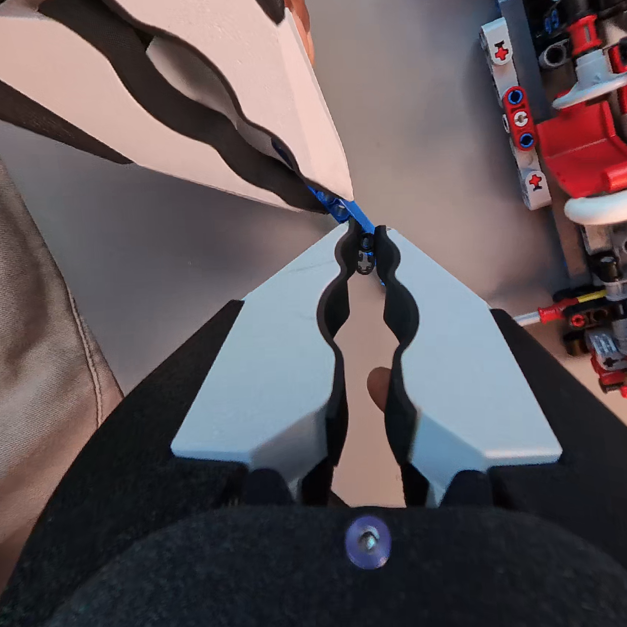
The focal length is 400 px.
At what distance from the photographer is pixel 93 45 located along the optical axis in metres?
0.094

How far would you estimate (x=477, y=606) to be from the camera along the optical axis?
0.047 metres

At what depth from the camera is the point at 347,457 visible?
24.3 cm

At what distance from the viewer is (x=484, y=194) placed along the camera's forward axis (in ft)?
0.525

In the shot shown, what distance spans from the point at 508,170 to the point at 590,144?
0.035 metres

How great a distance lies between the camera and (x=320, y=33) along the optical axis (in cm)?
15.4

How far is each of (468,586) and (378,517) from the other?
0.013 m

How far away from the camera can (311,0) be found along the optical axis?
149mm

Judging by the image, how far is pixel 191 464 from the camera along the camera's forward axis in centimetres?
6.9

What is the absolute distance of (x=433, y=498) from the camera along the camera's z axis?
216 mm

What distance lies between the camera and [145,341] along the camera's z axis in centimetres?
25.0

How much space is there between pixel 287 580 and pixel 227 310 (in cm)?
5.8

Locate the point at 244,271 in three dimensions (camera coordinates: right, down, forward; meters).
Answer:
(-0.034, -0.023, 0.212)

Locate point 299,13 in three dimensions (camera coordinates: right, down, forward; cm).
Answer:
(-0.5, -10.0, 12.2)

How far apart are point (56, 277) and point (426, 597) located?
0.258m

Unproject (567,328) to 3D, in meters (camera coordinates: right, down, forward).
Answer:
(0.119, 0.006, 0.173)

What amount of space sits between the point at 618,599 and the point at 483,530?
0.015m
